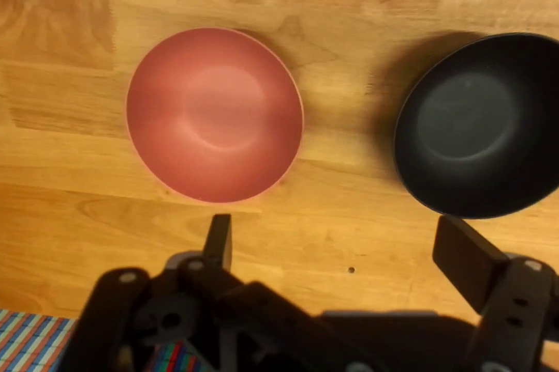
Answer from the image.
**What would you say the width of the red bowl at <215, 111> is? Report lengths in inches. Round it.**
about 7 inches

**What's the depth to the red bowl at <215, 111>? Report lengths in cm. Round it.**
about 43 centimeters

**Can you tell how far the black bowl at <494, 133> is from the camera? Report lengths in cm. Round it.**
about 41 centimeters

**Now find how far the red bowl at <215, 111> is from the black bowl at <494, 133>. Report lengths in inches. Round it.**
about 12 inches

